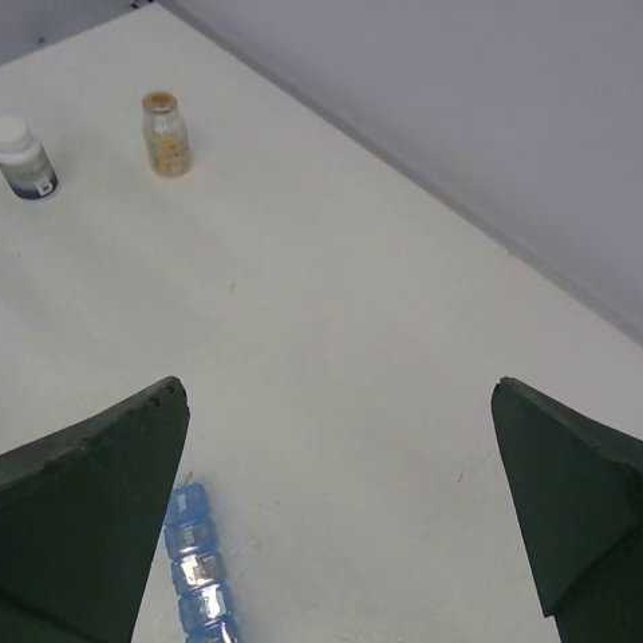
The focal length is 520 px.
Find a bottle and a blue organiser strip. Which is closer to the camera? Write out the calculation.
Bottle: pixel (24, 164), depth ~ 57.1 cm
Blue organiser strip: pixel (188, 525), depth ~ 44.4 cm
Comparison: 44.4 < 57.1
Closer: blue organiser strip
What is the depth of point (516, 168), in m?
0.622
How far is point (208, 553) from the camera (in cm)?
44.1
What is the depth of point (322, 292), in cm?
60.5
